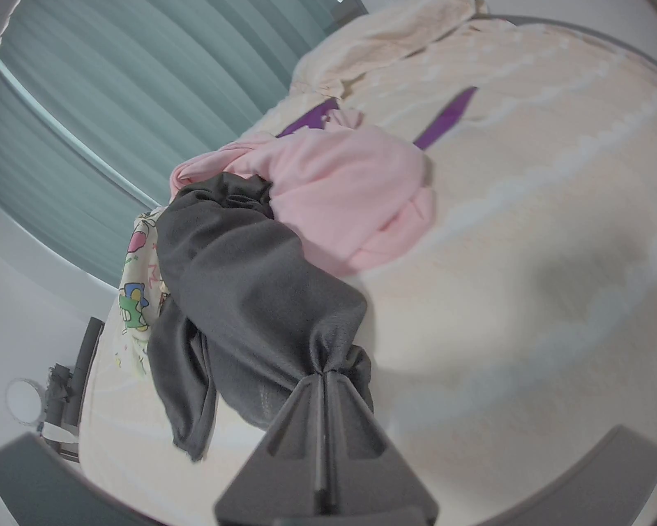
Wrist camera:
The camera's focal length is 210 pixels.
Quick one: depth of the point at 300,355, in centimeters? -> Approx. 9.0 cm
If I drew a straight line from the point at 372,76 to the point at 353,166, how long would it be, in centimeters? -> Approx. 32.1 cm
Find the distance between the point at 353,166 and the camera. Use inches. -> Approx. 4.9 in
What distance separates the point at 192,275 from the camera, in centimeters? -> Approx. 11.0 cm
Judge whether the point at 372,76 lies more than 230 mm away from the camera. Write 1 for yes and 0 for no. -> 1
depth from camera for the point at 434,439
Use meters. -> Approx. 0.062 m
